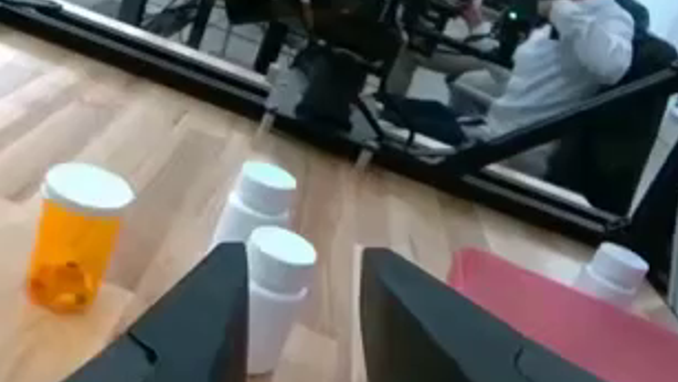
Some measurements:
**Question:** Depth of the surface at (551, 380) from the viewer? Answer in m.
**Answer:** About 0.070 m

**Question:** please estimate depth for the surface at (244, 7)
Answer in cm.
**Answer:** About 59.2 cm

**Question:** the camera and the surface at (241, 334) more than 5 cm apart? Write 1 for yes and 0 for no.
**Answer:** 1

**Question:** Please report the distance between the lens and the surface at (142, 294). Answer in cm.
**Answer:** About 40.5 cm

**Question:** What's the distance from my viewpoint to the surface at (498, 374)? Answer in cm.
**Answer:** About 7.1 cm

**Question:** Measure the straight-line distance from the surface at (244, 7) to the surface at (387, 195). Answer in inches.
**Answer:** About 9.1 in

